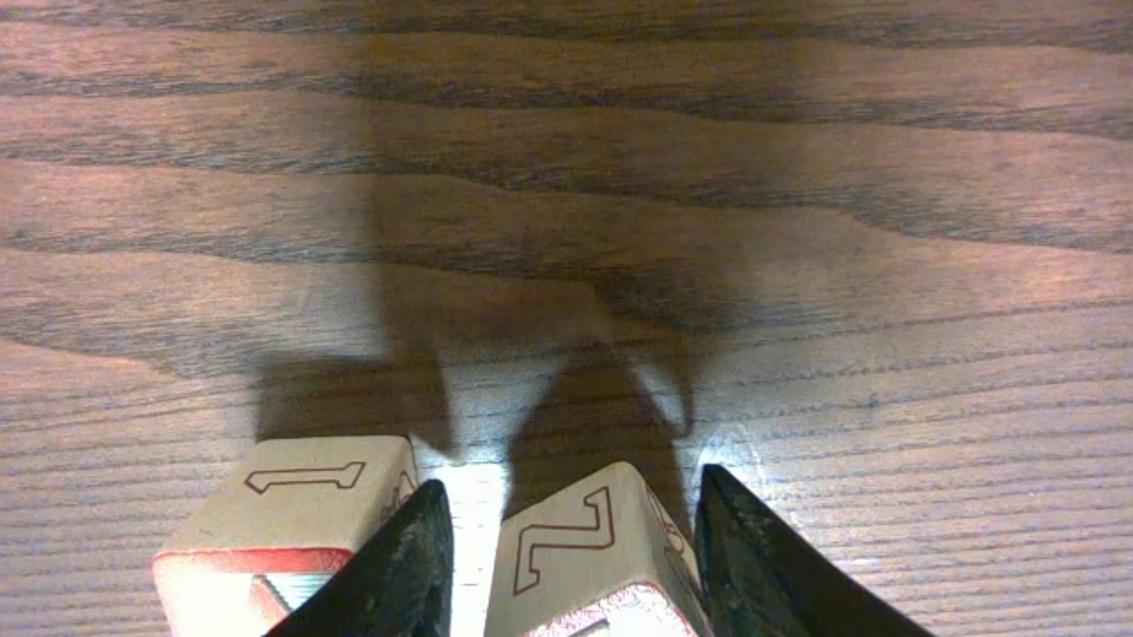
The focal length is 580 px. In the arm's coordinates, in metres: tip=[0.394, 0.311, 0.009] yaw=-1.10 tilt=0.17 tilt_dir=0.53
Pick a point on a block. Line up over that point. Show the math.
Block: at (595, 560)
Where the gripper would land: (559, 526)
Offset right in the picture: about 0.005 m
Offset up in the picture: about 0.000 m
Picture right, in the arm's axes = (cos(yaw), sin(yaw)) = (cos(-1.10), sin(-1.10)) = (0.454, -0.891)
Picture up, in the arm's axes = (-sin(yaw), cos(yaw)) = (0.891, 0.454)
Move = offset right * picture right + offset up * picture up = 0.005 * (0.454, -0.891) + 0.000 * (0.891, 0.454) = (0.002, -0.004) m
Goal = tip + move = (0.394, 0.311) + (0.002, -0.004) = (0.396, 0.307) m
Distance to move = sqrt(0.002^2 + (-0.004)^2) = 0.004 m
Lined up to begin with (within 0.02 m)? 0.004 < 0.02, so yes
